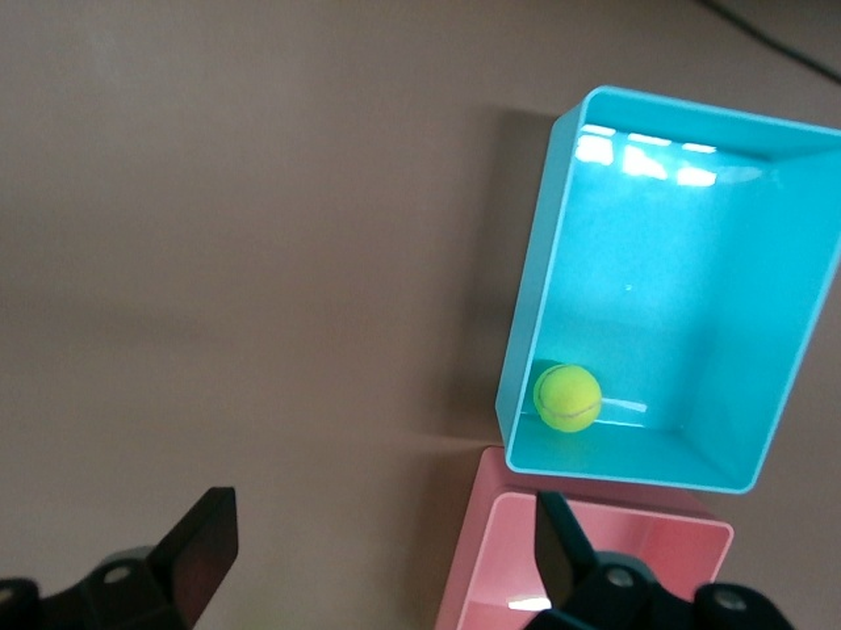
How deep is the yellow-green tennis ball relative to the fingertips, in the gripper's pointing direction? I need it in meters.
About 0.326m
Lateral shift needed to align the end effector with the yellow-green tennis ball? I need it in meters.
Right: 0.155m
